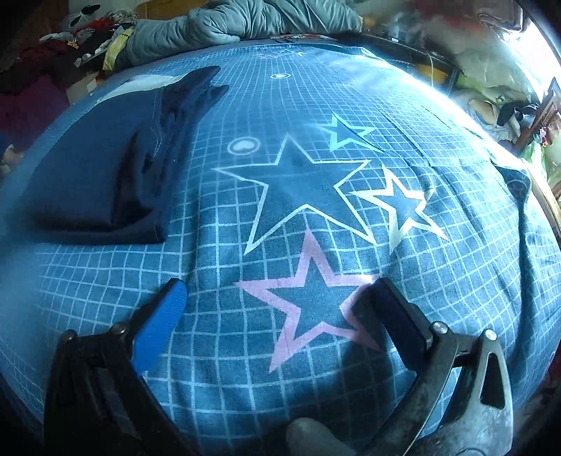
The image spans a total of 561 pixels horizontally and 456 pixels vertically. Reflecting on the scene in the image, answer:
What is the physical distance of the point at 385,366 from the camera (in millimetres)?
78

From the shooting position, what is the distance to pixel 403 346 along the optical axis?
0.069 m

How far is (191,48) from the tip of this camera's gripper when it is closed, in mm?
1188

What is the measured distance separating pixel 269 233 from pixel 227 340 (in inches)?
2.45

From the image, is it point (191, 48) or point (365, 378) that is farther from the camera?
point (191, 48)

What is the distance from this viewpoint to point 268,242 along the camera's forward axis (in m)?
0.120

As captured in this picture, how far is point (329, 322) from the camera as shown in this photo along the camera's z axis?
0.095 metres

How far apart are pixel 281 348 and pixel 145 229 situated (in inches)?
4.13

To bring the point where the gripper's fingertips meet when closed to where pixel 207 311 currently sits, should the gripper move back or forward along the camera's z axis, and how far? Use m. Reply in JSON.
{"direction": "back", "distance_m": 0.030}

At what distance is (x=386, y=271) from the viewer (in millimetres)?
111

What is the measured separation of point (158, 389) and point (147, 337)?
0.040 m

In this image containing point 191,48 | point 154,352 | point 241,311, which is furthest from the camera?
point 191,48

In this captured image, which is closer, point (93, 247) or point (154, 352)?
point (154, 352)

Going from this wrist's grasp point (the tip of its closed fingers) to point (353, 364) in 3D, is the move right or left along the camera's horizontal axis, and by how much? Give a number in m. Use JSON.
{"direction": "right", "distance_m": 0.034}

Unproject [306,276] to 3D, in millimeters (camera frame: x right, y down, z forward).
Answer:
(15, 27, 109)

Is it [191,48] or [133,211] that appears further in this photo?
[191,48]

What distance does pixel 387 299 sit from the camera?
0.291 ft

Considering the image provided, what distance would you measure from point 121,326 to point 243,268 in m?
0.068

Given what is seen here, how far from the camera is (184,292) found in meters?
0.101

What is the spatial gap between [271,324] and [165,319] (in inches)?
1.94

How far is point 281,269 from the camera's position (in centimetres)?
11.1

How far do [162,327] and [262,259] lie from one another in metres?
0.063

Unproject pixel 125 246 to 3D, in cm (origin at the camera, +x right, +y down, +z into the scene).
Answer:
(-10.3, 1.5, 11.9)

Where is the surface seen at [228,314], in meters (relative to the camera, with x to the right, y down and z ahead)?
(-0.024, 0.044, 0.098)

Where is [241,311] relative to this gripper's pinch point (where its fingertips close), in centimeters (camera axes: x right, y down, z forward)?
(-1.9, 0.6, -3.1)

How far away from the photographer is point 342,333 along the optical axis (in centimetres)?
9.1

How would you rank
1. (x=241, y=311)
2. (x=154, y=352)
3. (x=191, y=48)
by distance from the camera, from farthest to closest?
1. (x=191, y=48)
2. (x=241, y=311)
3. (x=154, y=352)
